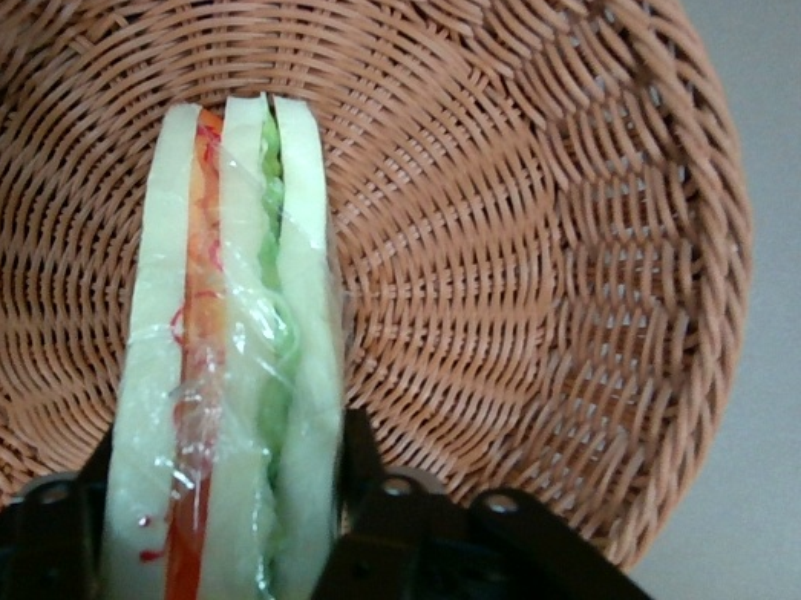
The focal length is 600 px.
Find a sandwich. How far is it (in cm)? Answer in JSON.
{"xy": [227, 424], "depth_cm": 12.8}
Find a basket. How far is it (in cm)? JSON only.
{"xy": [503, 72], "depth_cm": 19.5}
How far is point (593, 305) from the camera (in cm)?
20.3
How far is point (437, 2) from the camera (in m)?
0.19
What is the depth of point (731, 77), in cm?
20.9
